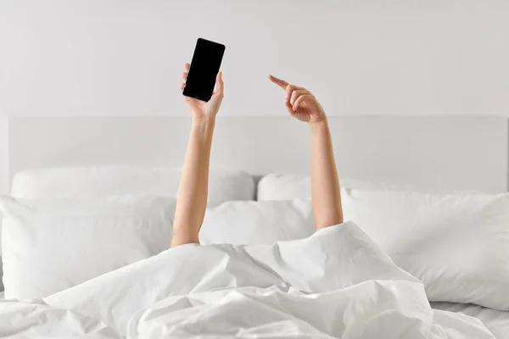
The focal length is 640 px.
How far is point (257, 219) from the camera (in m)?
2.178
